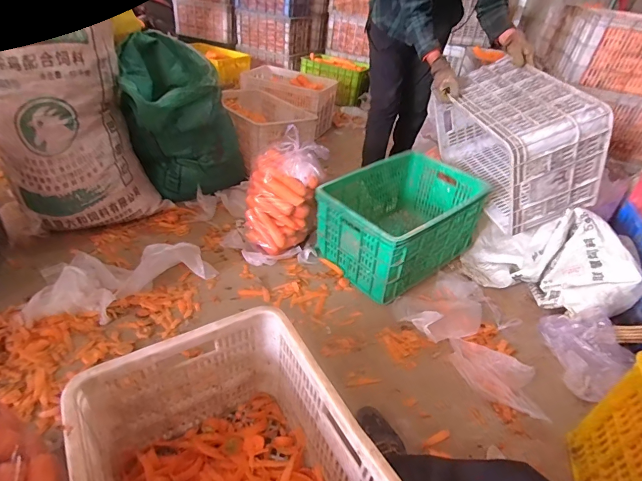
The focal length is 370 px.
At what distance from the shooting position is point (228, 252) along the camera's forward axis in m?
1.224

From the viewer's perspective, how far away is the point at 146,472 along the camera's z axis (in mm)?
667

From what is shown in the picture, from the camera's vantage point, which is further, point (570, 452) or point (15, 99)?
point (15, 99)

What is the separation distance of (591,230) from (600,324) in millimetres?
261

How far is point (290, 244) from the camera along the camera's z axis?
1231 millimetres

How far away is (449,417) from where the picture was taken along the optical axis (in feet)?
2.850

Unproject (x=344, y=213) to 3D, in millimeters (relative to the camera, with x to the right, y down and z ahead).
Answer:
(68, -78, 1081)

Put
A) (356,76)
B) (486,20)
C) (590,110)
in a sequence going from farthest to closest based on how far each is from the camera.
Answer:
(356,76) > (486,20) > (590,110)

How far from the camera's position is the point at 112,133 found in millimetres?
1177

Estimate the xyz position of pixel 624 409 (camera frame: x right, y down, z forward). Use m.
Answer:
(0.574, 0.320, 0.705)

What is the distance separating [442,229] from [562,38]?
141.3 centimetres

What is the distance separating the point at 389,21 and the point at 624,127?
108.4cm

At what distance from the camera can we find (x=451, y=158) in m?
1.463

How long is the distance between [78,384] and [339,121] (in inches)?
84.93

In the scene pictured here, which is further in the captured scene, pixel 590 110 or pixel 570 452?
pixel 590 110

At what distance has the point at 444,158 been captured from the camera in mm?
1470

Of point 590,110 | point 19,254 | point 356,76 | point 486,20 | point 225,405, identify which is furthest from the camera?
point 356,76

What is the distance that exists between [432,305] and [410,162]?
577 millimetres

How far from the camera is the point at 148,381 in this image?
0.631 meters

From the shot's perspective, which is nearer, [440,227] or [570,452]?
[570,452]

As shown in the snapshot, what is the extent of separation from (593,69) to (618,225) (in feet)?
2.266

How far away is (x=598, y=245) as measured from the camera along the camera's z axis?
3.383ft

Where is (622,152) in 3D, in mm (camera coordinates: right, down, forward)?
(1285, -375, 1587)
